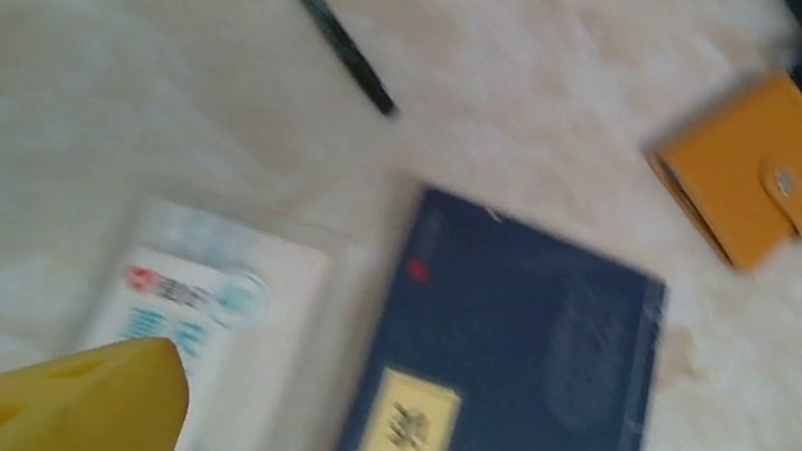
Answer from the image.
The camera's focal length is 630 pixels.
Rotate this picture by 180°. Which side is the navy book located at (497,410) on relative to the orange wallet located at (751,172), right or left? right
If the navy book located at (497,410) were slid straight toward the orange wallet located at (751,172), would it move right or left across the image? right
